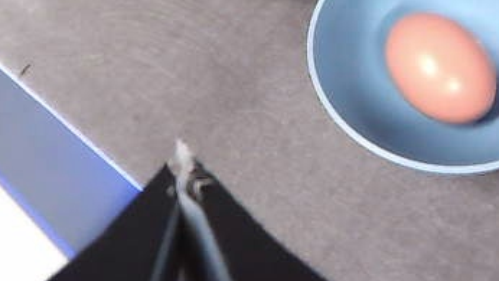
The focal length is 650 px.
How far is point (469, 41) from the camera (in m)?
0.307
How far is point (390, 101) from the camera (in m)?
0.332
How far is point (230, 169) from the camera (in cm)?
35.3
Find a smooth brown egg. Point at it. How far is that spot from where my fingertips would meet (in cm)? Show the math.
Where the fingertips would meet: pixel (184, 178), depth ≈ 13.4 cm
Smooth brown egg: pixel (443, 67), depth ≈ 30.4 cm
Ahead = object depth − fingertip depth = 30.4 − 13.4 = 17.0 cm
Right of the fingertips ≈ 12.1 cm
Down from the fingertips ≈ -1.9 cm
Straight-line distance = √(ahead² + right² + down²) = √(17.0² + 12.1² + (-1.9)²) = 21.0 cm
